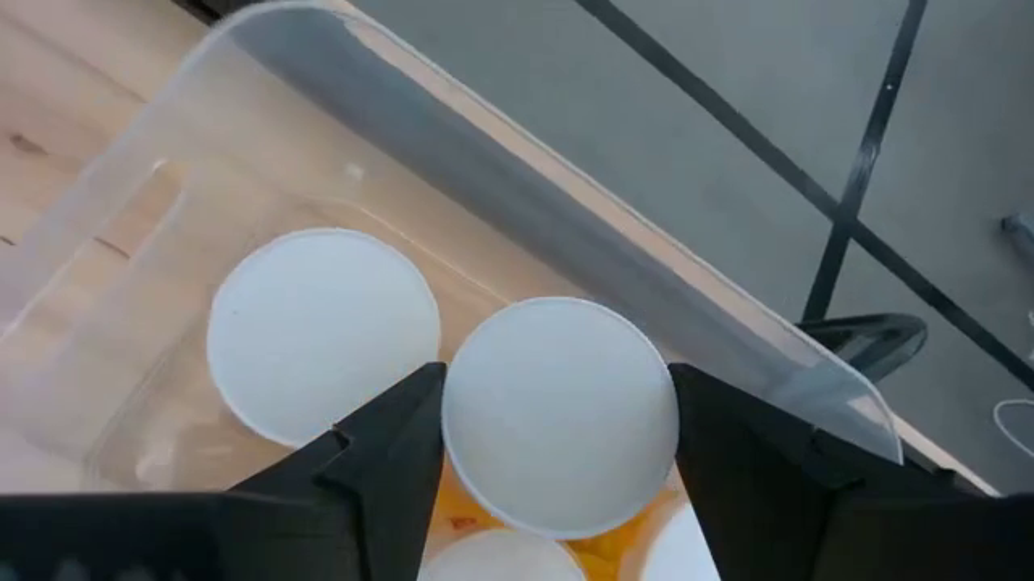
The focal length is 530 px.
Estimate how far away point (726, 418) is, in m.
0.08
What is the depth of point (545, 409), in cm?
9.9
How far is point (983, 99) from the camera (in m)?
2.04
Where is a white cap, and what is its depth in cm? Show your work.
Position in the image: (325, 331)
Edge pixels: (218, 388), (410, 262)
Size in pixels = sqrt((410 - 218)^2 + (388 - 262)^2) = 230 px
Real size ≈ 4.9 cm
Depth = focal length * real size / size in pixels = 530 * 4.9 / 230 = 11.3 cm
